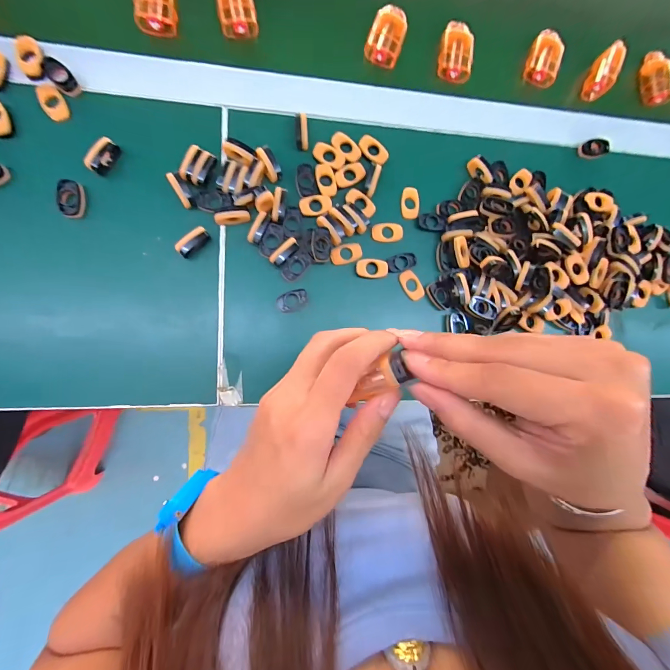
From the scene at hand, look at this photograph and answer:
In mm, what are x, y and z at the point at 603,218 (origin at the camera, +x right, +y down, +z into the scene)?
(310, -135, 383)

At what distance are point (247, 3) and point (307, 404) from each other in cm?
41.4

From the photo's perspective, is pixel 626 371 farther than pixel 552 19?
No

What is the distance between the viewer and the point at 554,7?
103.3 centimetres

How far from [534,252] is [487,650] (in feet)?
1.097

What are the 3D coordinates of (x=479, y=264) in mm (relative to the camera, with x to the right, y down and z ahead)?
(151, -74, 345)

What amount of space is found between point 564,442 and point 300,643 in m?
0.153

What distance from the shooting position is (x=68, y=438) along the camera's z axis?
980 millimetres

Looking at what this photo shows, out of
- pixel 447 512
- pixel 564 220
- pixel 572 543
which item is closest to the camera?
pixel 447 512

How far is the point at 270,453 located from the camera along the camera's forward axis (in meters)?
0.167

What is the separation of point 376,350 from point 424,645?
0.154m

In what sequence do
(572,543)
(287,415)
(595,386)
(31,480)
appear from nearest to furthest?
(595,386)
(287,415)
(572,543)
(31,480)

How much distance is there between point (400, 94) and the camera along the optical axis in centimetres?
45.5

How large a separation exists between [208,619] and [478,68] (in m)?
1.499

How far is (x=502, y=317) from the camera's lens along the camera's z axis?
35.1 centimetres

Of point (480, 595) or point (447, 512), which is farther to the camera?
point (447, 512)

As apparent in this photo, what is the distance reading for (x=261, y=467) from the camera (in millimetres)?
168

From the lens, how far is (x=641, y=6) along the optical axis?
91.7 cm

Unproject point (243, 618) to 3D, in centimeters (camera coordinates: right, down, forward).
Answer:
(-4.7, 14.5, 17.0)

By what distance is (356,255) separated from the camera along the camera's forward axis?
1.131 feet

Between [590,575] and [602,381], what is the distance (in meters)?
0.232

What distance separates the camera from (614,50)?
38.0 centimetres
